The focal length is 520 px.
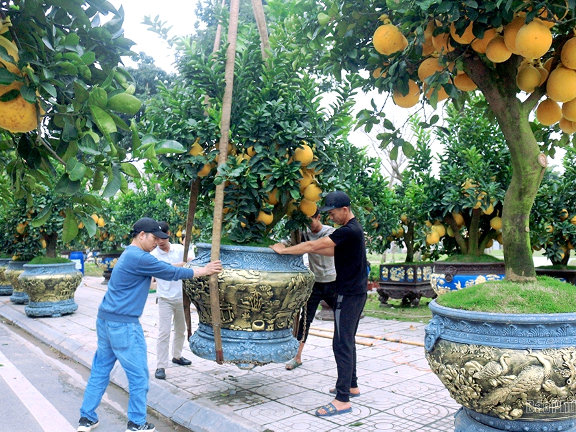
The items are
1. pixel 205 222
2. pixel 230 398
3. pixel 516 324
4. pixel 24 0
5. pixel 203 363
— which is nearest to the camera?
pixel 24 0

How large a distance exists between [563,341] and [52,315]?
1000cm

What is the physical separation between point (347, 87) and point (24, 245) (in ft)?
33.3

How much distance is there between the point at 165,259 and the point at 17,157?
10.6 feet

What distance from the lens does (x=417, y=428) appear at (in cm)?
395

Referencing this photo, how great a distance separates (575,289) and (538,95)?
4.07 ft

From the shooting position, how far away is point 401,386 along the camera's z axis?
16.9 ft

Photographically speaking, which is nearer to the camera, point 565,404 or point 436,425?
point 565,404

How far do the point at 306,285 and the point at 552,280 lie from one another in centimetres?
186

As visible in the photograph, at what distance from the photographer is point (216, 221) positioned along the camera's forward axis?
403 cm

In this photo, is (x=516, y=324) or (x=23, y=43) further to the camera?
(x=516, y=324)

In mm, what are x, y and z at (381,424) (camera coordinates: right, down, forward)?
(734, 1641, 4057)

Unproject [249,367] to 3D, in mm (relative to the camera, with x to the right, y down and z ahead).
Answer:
(-329, 1283, 4380)

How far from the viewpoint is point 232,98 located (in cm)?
446

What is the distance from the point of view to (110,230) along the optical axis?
674 inches

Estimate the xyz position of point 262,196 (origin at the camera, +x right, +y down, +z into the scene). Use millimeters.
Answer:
(-210, -162, 4316)

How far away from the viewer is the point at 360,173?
8875mm

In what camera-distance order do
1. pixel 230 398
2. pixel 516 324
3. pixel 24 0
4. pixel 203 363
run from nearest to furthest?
pixel 24 0
pixel 516 324
pixel 230 398
pixel 203 363

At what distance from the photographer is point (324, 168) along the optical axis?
4399mm

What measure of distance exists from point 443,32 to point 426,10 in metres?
0.43

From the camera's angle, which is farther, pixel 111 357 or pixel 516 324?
pixel 111 357

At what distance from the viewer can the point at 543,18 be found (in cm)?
286

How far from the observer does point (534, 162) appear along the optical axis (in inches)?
127
